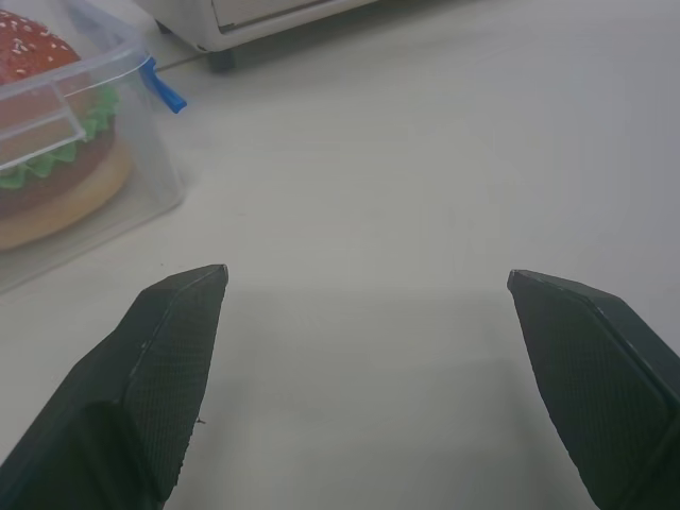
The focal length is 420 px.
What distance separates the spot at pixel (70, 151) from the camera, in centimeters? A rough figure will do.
Around 15 cm

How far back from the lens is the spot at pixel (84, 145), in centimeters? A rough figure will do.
Around 15 cm

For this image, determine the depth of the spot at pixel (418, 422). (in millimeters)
Around 105 mm

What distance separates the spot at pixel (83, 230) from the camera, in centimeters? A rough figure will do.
Around 17 cm

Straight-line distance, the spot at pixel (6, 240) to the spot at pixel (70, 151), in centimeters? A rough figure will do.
Around 4 cm

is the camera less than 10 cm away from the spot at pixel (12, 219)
No

